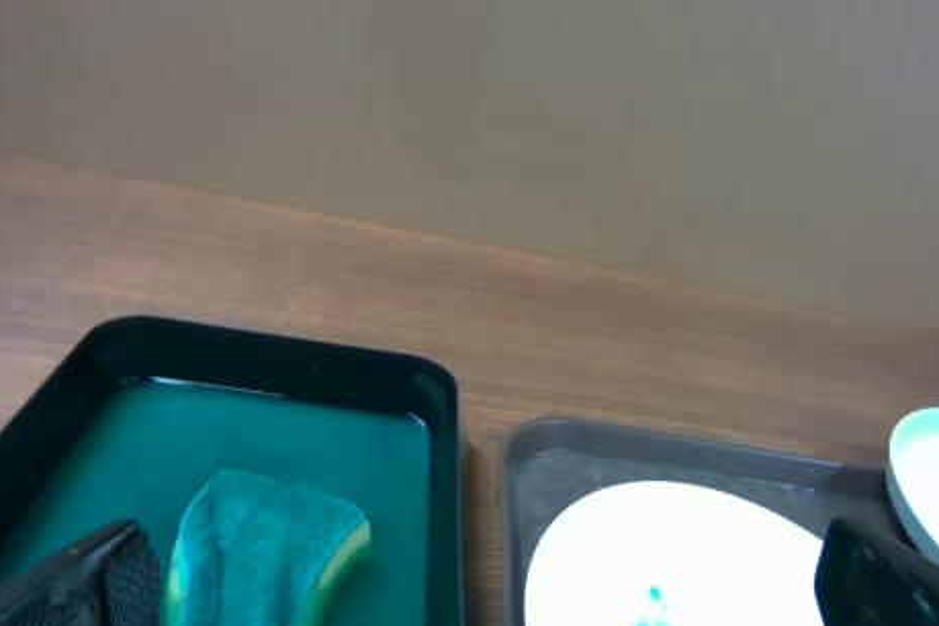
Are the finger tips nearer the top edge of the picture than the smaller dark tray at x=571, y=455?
no
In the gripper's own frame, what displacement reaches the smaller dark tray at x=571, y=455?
right 4.8 cm, down 16.6 cm and forward 24.0 cm
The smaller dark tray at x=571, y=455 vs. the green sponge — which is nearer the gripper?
the green sponge
